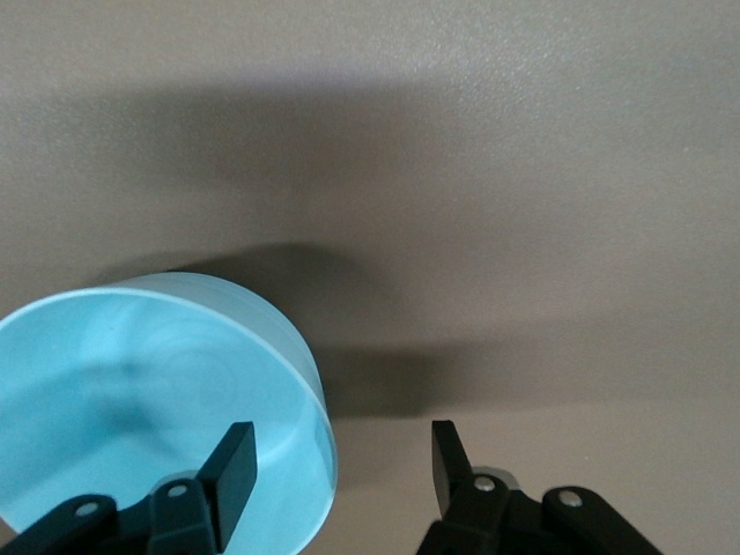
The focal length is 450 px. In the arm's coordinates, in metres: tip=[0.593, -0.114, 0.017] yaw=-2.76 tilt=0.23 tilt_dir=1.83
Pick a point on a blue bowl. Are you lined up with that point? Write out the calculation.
Blue bowl: at (127, 376)
Spot straight below the gripper: (343, 442)
Error right in the picture ≈ -0.091 m
Error up in the picture ≈ 0.013 m
Picture right, in the arm's axes = (cos(yaw), sin(yaw)) = (cos(-2.76), sin(-2.76)) = (-0.928, -0.372)
Picture up, in the arm's axes = (-sin(yaw), cos(yaw)) = (0.372, -0.928)
Move = error right · picture right + error up · picture up = -0.091 · (-0.928, -0.372) + 0.013 · (0.372, -0.928) = (0.089, 0.022) m
Target = tip + move = (0.593, -0.114) + (0.089, 0.022) = (0.682, -0.092) m
Length of the move = √(0.089² + 0.022²) = 0.092 m
Lined up (within 0.02 m)? 0.092 ≥ 0.02, so no
